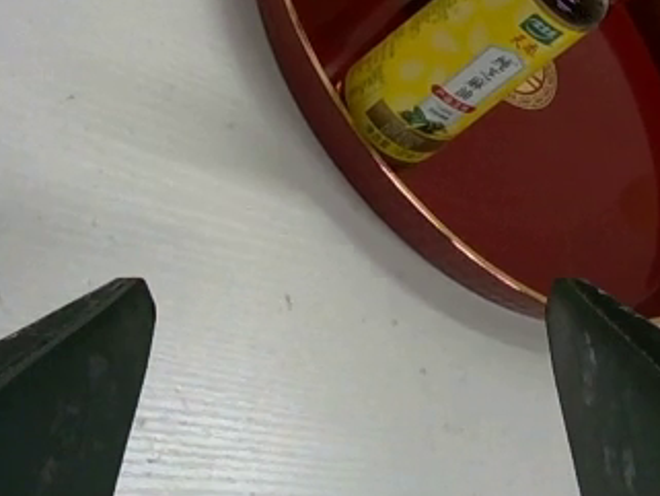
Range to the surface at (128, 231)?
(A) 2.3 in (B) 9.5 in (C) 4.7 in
(B)
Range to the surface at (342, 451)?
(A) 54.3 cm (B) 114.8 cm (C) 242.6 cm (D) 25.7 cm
(D)
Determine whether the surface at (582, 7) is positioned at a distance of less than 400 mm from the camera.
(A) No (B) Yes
(B)
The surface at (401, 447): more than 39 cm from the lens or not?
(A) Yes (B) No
(B)
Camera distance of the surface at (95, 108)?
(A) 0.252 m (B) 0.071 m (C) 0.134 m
(A)
